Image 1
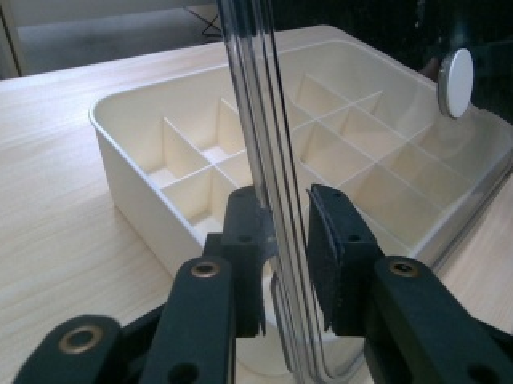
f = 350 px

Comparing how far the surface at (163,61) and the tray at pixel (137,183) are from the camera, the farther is the surface at (163,61).
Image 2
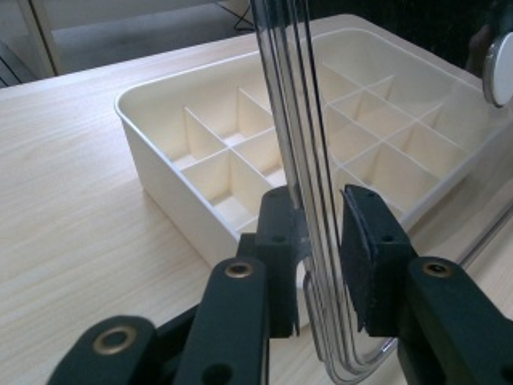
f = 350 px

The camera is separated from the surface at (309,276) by 9.4 cm.
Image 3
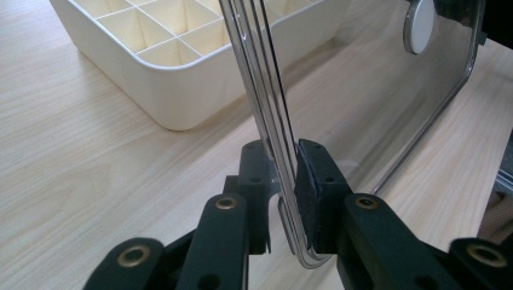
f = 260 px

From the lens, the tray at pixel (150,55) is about 22.6 cm away.
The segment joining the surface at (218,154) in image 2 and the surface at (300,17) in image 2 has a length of 19.5 cm.
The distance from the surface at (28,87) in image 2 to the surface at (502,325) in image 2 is 43.6 cm.
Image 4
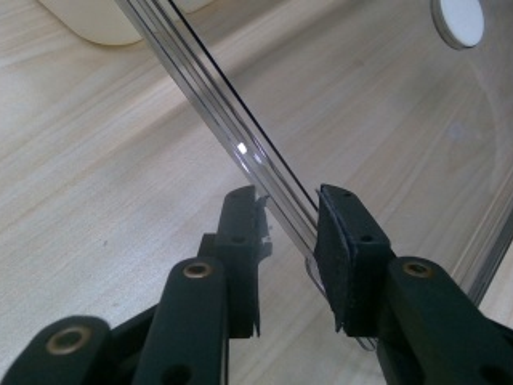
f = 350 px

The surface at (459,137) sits 20.5 cm from the camera.
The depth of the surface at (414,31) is 24.2 cm.
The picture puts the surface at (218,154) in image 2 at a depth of 26.1 cm.
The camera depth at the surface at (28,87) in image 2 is 37.1 cm.
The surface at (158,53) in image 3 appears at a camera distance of 23.2 cm.
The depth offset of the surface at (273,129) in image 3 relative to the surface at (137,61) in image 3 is -9.1 cm.
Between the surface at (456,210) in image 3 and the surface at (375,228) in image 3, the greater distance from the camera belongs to the surface at (456,210) in image 3.
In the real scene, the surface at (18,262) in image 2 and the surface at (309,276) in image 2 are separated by 22.9 cm, point to point.
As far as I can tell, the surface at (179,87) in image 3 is 18.7 cm from the camera.
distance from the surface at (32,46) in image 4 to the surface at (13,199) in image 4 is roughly 8.6 cm
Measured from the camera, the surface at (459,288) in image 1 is 27.3 cm away.
